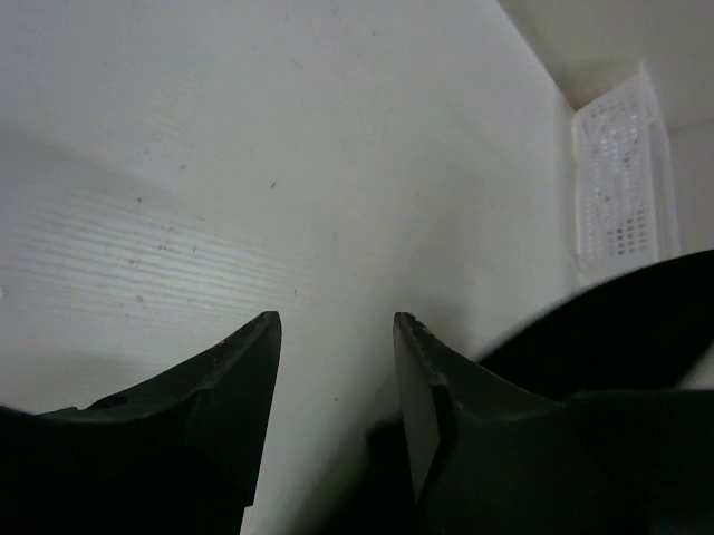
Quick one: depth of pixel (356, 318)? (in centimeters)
29.4 cm
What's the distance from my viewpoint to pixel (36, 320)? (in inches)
6.6 in
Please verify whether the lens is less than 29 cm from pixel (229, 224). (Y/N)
Y
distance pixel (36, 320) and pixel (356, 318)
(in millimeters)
180 mm
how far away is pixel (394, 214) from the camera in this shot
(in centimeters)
33.6 cm
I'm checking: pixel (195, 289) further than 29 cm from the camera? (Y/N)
N
